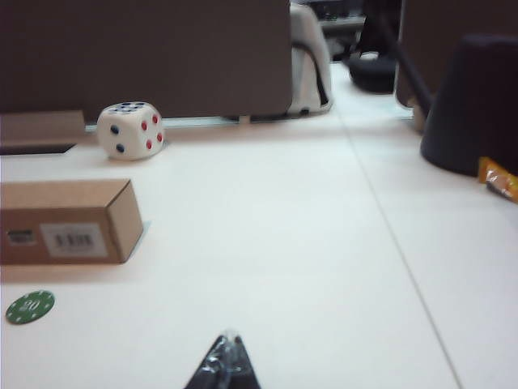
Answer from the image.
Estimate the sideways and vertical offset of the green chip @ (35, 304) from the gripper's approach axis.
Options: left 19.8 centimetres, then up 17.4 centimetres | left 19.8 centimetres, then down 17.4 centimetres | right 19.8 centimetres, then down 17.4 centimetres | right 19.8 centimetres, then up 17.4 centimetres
left 19.8 centimetres, then down 17.4 centimetres
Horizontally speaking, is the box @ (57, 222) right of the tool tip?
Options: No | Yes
No
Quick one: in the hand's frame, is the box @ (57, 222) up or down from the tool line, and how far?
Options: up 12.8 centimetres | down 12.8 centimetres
down 12.8 centimetres
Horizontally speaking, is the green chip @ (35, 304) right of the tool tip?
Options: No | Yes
No
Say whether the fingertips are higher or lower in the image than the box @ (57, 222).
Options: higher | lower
lower
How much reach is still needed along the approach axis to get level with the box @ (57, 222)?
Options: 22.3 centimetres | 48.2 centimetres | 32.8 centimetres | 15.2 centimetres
22.3 centimetres
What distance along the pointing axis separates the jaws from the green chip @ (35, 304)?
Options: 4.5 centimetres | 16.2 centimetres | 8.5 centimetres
16.2 centimetres
